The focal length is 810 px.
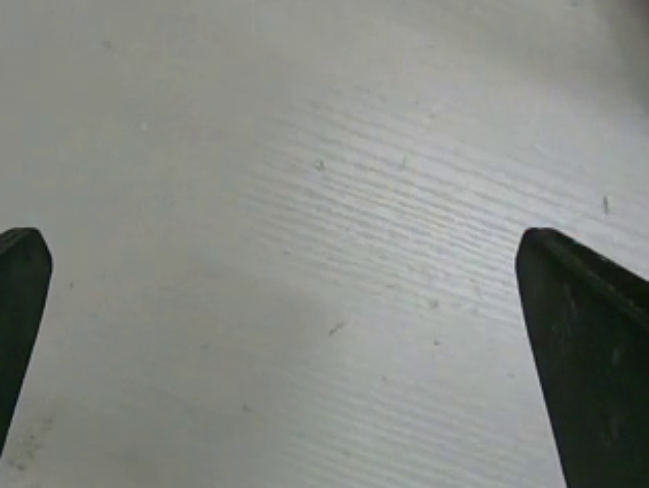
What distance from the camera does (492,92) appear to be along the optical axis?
0.243 meters

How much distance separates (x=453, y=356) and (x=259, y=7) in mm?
115

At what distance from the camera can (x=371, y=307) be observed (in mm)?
230

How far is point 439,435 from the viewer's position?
0.761 feet

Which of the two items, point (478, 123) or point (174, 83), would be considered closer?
point (174, 83)

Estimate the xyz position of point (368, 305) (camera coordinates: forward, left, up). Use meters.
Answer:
(0.230, -0.012, -0.017)

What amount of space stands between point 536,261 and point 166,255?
0.109 m

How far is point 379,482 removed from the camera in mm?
227

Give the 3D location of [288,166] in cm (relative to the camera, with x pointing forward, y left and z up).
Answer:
(22.7, 1.0, 2.2)

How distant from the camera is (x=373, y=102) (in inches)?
9.21

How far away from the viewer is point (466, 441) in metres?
0.234

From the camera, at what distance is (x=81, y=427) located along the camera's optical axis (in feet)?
0.688

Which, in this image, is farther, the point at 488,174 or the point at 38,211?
the point at 488,174

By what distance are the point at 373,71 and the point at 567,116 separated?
0.064 metres

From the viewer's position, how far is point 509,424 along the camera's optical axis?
23.7cm

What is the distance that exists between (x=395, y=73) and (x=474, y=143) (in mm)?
32

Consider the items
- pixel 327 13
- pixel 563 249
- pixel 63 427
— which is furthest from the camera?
pixel 327 13

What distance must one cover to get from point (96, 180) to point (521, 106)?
128 millimetres

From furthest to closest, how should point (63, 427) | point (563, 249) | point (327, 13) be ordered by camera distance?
1. point (327, 13)
2. point (63, 427)
3. point (563, 249)

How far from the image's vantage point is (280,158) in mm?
226

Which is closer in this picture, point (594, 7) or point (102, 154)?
point (102, 154)

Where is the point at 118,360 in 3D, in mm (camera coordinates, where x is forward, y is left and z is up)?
(213, 54, -30)
